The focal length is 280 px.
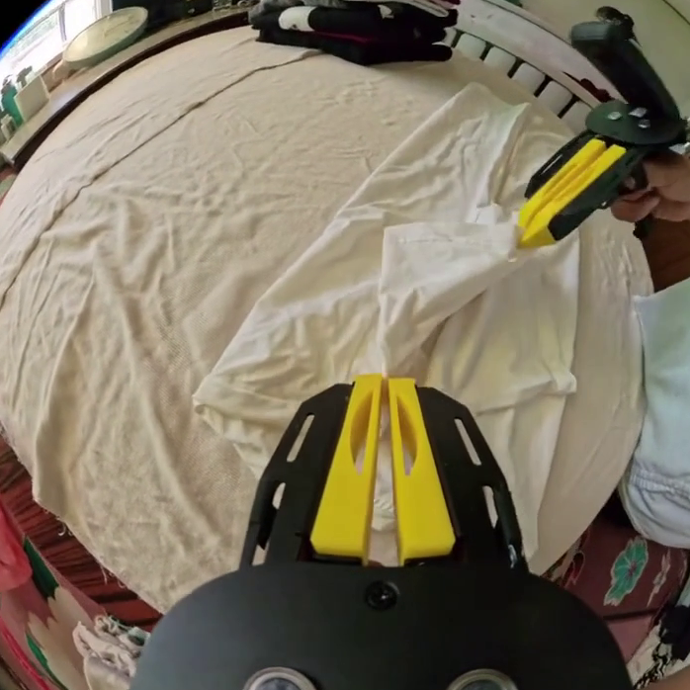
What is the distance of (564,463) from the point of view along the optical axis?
0.219 meters

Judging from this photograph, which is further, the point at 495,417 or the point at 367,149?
the point at 367,149

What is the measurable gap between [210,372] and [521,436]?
0.913ft

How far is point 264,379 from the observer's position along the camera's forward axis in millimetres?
198

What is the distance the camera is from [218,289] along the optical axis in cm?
23.4

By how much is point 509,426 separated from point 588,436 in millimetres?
139

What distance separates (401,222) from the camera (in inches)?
10.63

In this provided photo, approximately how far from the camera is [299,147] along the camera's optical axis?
300 mm

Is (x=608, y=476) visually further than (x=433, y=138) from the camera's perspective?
No

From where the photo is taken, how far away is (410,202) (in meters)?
0.282

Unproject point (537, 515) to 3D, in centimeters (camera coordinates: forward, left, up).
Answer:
(20.1, -19.0, -16.8)

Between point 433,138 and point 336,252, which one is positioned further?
point 433,138

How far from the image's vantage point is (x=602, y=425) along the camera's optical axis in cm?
23.9

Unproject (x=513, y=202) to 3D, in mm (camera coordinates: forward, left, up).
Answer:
(316, -222, 206)

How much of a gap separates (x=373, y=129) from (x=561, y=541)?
0.570m

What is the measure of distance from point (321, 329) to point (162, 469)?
6.73 inches

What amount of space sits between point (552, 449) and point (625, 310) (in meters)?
0.312

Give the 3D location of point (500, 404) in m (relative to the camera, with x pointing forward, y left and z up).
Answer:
(0.217, -0.137, -0.050)

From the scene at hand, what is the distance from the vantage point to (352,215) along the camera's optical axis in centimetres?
26.2

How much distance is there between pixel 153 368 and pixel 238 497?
0.127 metres

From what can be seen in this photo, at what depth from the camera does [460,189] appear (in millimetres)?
305
